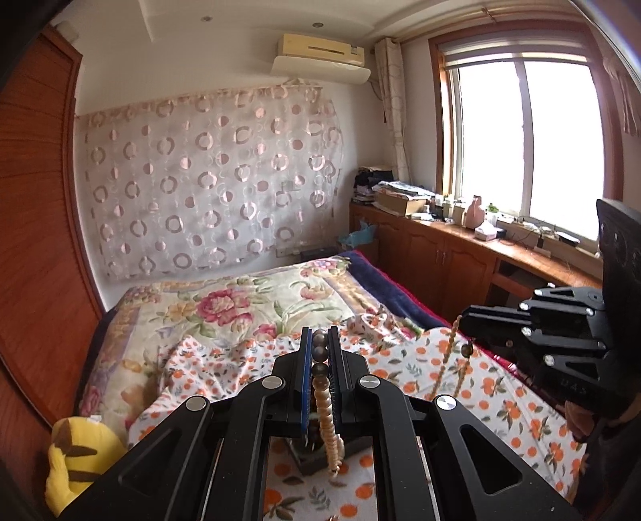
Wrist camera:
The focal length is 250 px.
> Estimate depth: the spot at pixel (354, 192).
228.2 centimetres
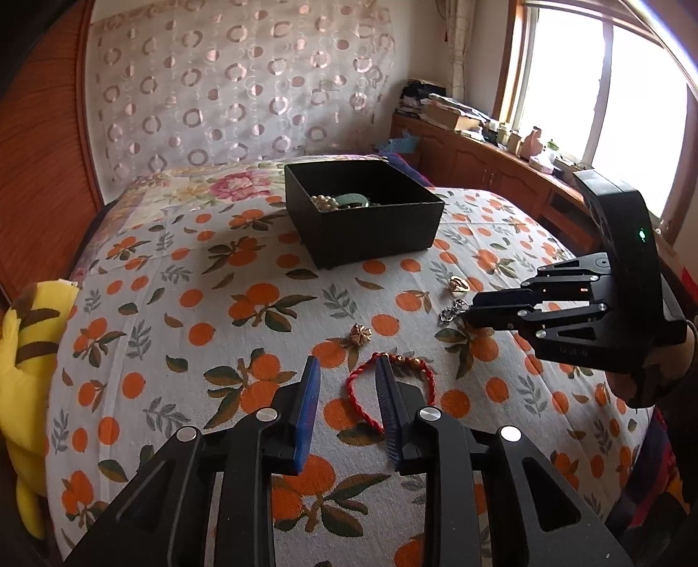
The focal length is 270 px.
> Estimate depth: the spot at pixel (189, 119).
133.7 centimetres
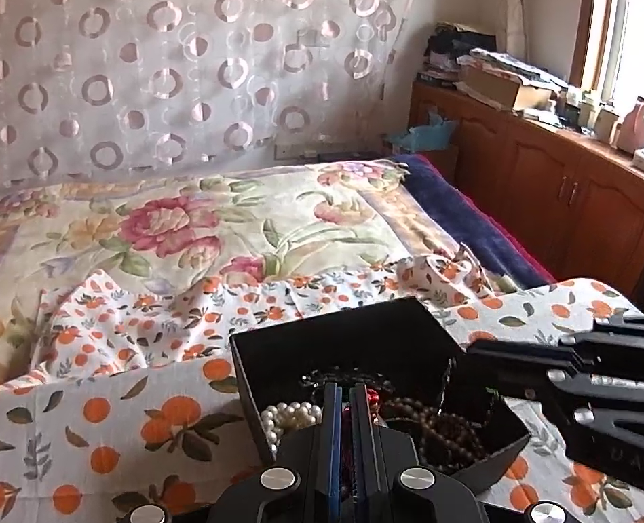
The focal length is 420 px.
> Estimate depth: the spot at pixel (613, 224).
114.5 centimetres
